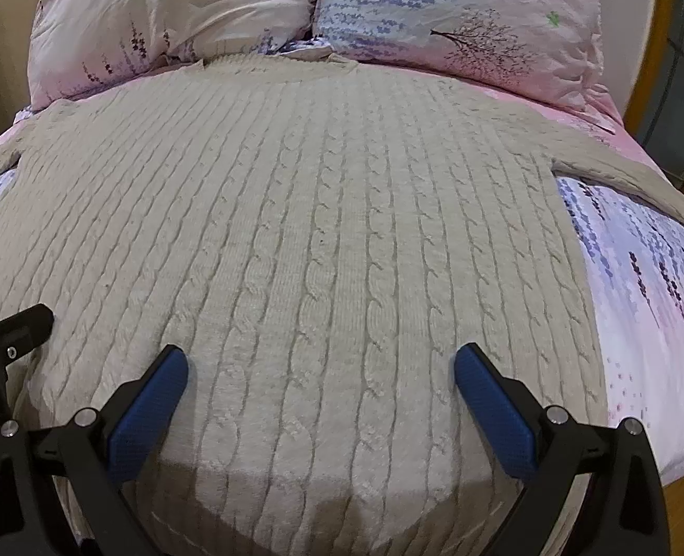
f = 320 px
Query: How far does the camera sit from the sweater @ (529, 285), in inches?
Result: Depth: 5.6 inches.
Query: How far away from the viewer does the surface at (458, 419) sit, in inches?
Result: It's about 4.1 inches away.
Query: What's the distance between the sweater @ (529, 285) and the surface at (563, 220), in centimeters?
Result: roughly 6.5 centimeters
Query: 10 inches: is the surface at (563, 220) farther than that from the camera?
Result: No
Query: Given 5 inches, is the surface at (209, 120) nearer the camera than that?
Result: No
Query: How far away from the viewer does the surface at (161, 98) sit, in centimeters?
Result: Somewhere near 26.5 centimeters.
